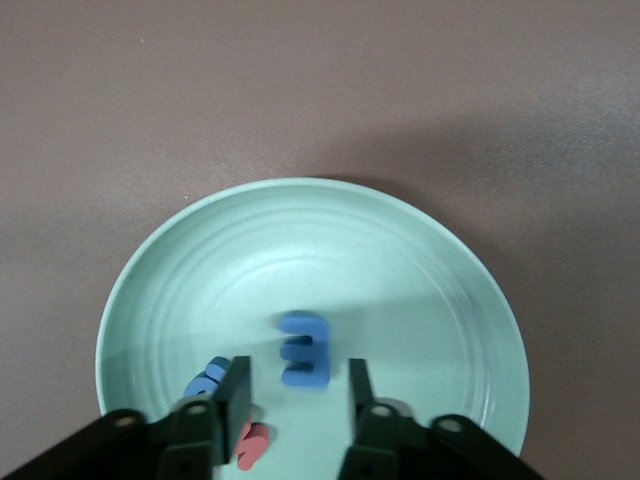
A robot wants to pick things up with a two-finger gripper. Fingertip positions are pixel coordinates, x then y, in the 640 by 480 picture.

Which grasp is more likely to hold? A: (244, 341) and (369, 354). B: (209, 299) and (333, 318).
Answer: A

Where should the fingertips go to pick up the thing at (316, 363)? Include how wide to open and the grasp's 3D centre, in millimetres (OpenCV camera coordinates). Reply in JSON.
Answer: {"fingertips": [[260, 347], [352, 351]], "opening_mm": 46, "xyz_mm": [-8, 52, 193]}

